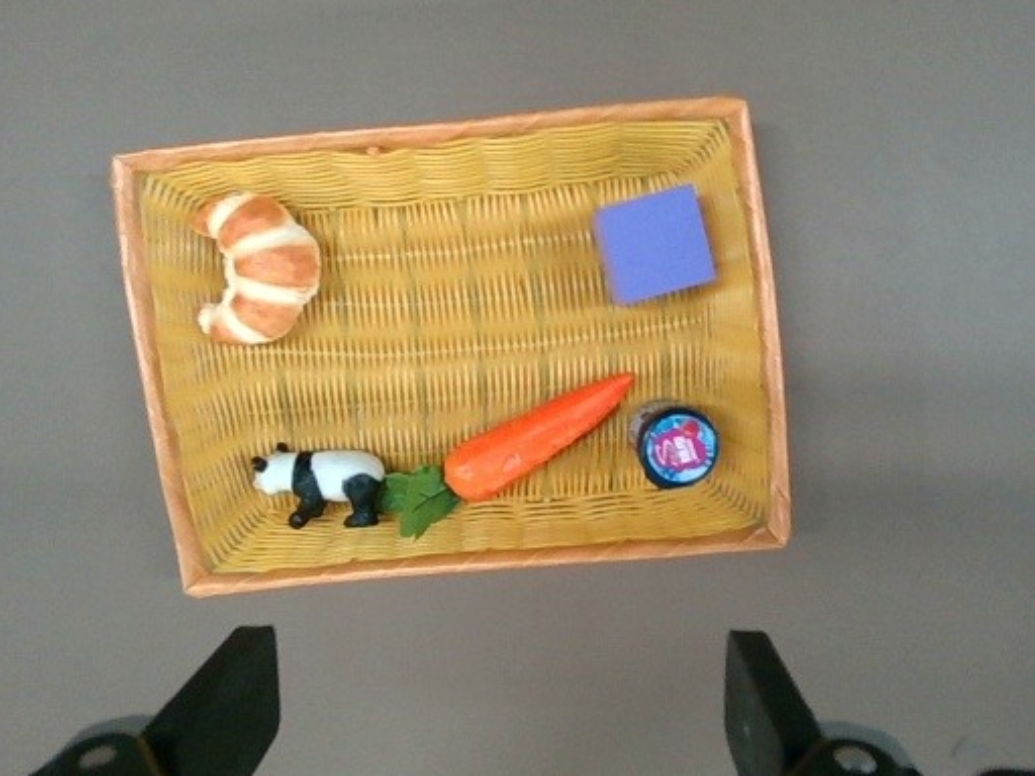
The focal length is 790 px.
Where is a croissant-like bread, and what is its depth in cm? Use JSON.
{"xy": [271, 253], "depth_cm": 49.4}
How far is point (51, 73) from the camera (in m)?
0.534
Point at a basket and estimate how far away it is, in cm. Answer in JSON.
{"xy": [459, 312], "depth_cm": 54.5}
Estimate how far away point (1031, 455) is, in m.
0.551
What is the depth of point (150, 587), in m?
0.564
